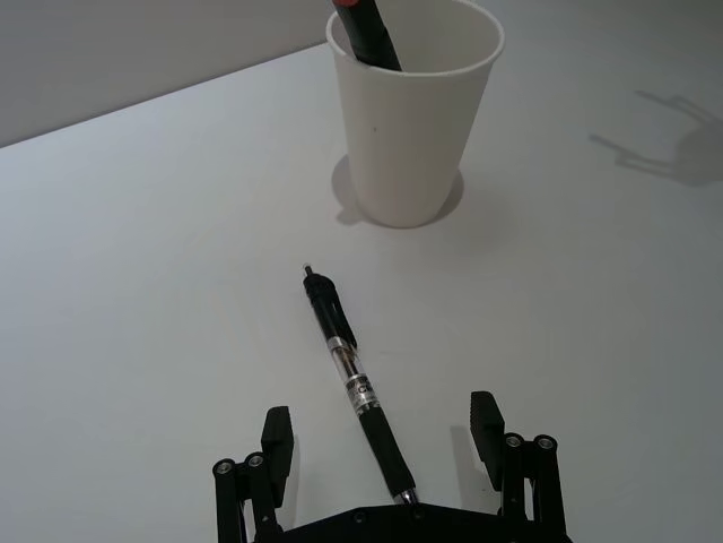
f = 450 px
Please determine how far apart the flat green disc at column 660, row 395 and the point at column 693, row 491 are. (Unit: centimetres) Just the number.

no flat green disc visible

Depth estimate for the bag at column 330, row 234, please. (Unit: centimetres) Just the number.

no bag in this image

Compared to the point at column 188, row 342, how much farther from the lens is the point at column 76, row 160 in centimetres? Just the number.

9

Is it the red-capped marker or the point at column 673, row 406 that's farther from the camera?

point at column 673, row 406

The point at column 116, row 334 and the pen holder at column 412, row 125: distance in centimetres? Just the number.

19

